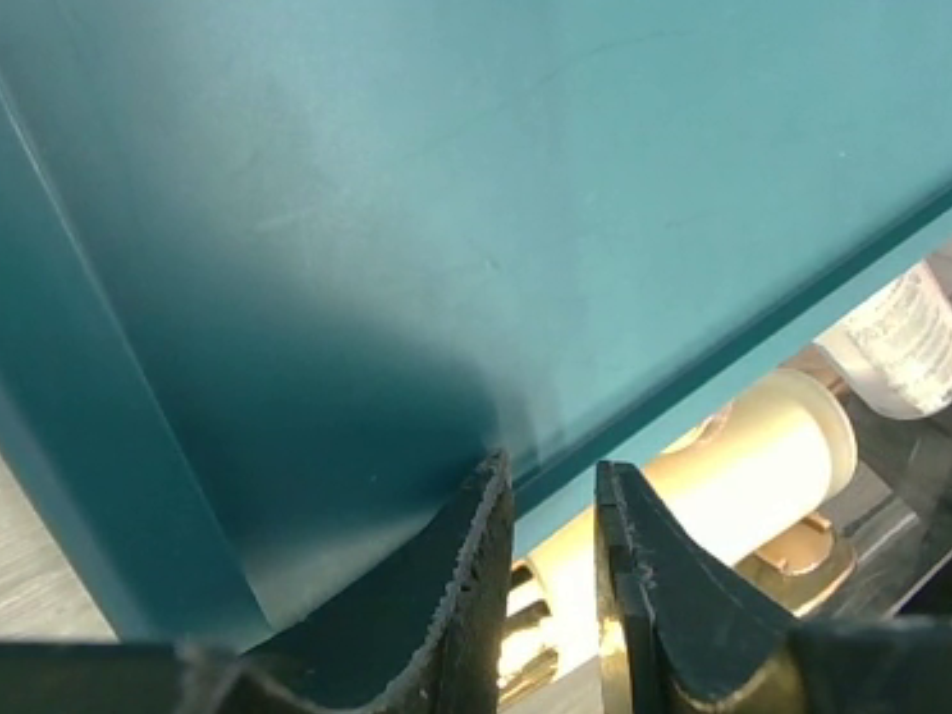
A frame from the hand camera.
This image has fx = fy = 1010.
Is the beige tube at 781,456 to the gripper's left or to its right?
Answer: right
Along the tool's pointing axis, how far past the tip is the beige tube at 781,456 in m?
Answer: 0.070 m
